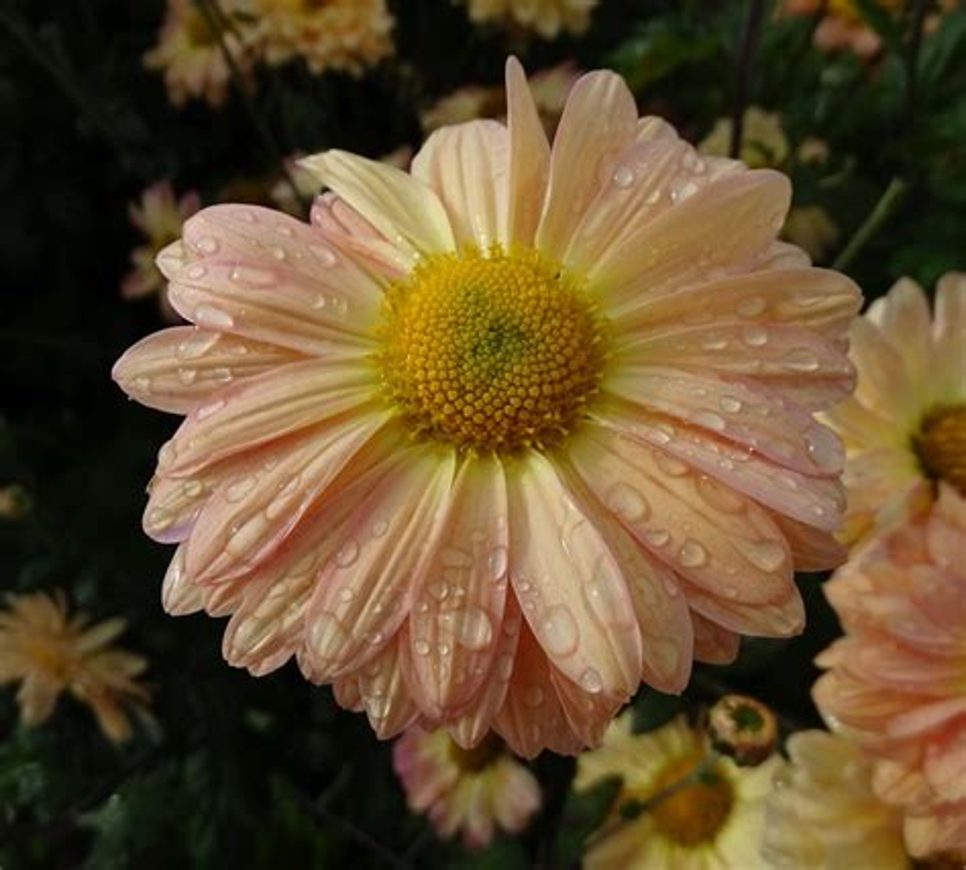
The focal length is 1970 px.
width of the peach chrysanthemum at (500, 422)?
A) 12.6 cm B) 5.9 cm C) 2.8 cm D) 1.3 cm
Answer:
B
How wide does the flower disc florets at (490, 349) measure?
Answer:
1.9 cm
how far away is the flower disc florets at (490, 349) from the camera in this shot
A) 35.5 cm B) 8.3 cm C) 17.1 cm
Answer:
C
